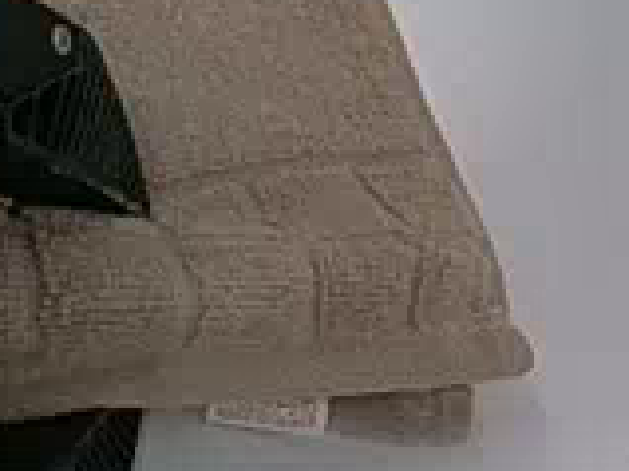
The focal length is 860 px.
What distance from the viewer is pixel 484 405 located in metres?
0.233

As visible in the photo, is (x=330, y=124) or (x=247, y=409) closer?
(x=247, y=409)

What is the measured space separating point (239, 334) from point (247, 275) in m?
0.015

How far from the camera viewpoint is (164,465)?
20.6cm

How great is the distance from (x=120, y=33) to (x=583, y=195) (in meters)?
0.154

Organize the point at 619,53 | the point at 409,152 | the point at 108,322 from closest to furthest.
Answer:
the point at 108,322 < the point at 409,152 < the point at 619,53

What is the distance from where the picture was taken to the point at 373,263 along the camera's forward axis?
232 millimetres

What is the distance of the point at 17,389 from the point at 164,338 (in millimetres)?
34

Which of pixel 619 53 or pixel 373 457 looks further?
pixel 619 53

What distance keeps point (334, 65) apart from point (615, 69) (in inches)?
4.56

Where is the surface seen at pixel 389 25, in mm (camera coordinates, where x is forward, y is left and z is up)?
(294, -26, 70)

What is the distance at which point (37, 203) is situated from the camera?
0.217 m

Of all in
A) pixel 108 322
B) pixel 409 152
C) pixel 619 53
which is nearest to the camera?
pixel 108 322

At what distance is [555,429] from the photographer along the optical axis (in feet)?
0.770

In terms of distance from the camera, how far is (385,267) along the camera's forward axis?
9.18 inches

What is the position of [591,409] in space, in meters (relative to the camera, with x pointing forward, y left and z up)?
(0.241, -0.081, -0.051)

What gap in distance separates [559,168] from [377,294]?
0.096 meters

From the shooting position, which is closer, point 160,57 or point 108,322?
point 108,322

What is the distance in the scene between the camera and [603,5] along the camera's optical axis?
33.8 centimetres

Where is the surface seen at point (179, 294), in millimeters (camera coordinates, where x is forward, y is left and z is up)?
(213, 31, -15)

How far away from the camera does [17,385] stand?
203 millimetres

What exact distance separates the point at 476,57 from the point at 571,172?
0.173 feet

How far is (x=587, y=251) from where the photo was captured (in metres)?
0.272
